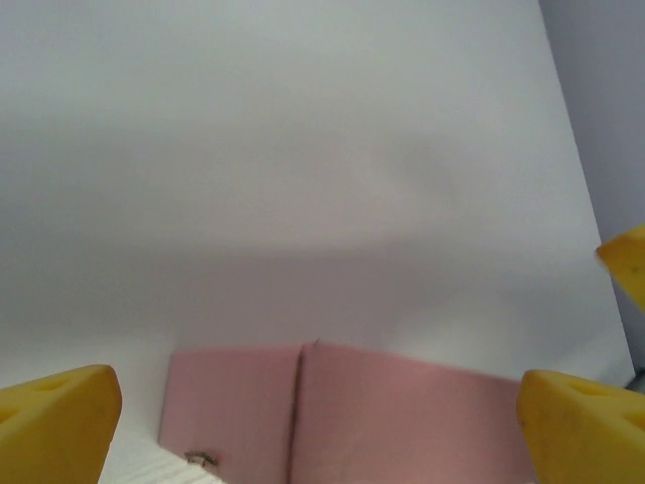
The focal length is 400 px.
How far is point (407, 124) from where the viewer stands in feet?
1.123

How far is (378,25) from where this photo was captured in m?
0.346

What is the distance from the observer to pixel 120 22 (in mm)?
202

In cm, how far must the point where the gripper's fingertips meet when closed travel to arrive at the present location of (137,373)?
11.7

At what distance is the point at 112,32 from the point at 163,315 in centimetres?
14.4

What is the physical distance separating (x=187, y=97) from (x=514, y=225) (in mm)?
359

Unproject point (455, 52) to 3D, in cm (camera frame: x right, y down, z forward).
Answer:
(14.6, -20.2, 42.0)

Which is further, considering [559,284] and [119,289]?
[559,284]

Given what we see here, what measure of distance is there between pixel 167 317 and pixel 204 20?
17.4 centimetres

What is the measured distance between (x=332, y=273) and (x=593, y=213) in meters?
0.534

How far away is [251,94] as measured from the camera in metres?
0.245

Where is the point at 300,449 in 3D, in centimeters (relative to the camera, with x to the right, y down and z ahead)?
(-0.4, 5.2, 9.8)

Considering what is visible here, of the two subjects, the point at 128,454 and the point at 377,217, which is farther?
the point at 377,217

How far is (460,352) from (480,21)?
396mm

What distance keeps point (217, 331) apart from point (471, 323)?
0.744ft

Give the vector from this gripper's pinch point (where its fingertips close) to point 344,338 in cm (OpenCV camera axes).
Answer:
(1.4, 2.6, 15.7)

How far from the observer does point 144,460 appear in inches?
6.51

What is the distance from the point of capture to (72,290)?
0.165 metres

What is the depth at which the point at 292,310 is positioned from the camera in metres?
0.231

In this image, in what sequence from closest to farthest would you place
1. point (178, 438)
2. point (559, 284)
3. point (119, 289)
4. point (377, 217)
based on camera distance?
1. point (178, 438)
2. point (119, 289)
3. point (377, 217)
4. point (559, 284)

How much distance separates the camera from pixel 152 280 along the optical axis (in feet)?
0.612

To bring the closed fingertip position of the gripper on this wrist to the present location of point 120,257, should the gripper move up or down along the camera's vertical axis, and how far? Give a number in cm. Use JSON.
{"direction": "up", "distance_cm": 2.7}

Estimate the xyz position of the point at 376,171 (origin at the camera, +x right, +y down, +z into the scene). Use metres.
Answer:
(0.044, -0.054, 0.303)

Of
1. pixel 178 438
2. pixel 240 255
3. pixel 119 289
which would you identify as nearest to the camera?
pixel 178 438

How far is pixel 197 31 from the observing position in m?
0.229

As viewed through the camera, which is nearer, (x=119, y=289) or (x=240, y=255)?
(x=119, y=289)

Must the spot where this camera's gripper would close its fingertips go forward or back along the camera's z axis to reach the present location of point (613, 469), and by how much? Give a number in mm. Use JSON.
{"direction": "back", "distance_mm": 27}
